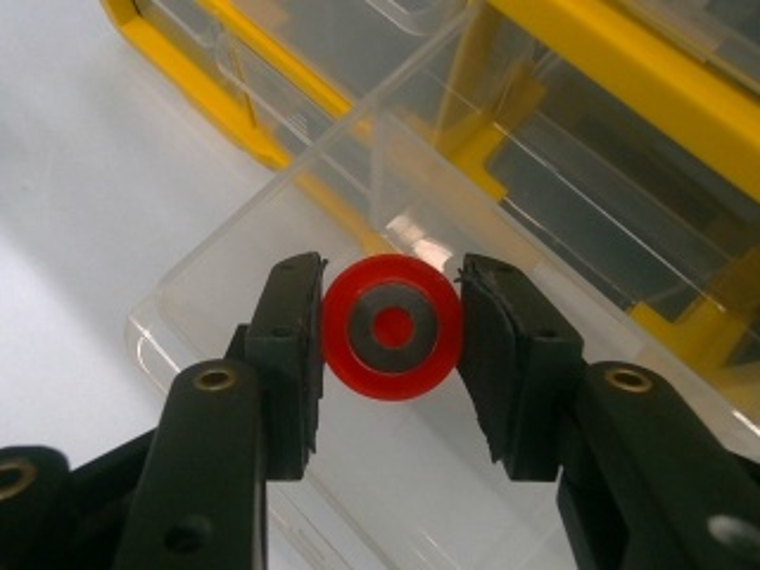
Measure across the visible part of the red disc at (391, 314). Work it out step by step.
Real size ~ 2.9 cm
Endpoints: (391, 255), (391, 400)
Apparent size = 400 - 255 = 145 px
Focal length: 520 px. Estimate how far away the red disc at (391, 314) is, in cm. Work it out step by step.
Depth = focal length * real size / apparent size = 520 * 2.9 / 145 = 10.4 cm
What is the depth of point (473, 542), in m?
0.271
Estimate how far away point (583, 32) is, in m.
0.106
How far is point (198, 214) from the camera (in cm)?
32.5
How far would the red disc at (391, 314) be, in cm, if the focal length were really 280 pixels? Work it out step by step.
Depth = focal length * real size / apparent size = 280 * 2.9 / 145 = 5.6 cm
